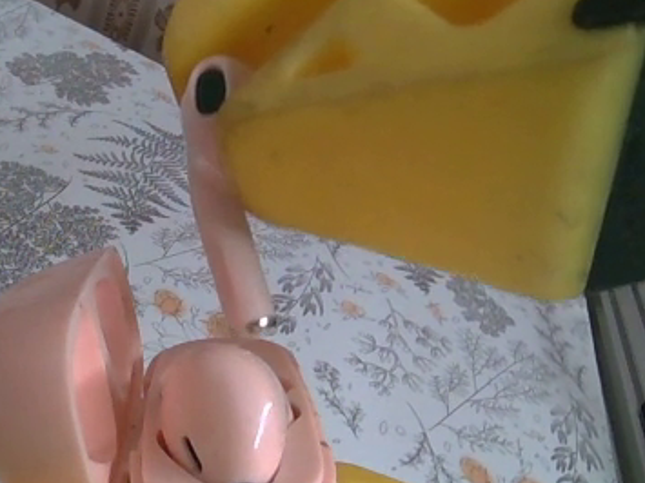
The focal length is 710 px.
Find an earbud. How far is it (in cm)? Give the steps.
Location: (222, 396)
Endpoints: (161, 422), (287, 407)
Size in pixels = √((287 - 161)² + (422 - 407)²) = 127 px
Physical size ≈ 1.2 cm
Depth = focal length × physical size / size in pixels = 710 × 1.2 / 127 = 6.7 cm
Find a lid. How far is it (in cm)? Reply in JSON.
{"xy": [48, 360], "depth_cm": 6.3}
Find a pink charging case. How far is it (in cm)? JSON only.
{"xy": [57, 400], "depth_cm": 6.1}
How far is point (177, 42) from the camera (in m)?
0.08
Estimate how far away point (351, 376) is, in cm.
43.0
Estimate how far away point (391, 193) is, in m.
0.07
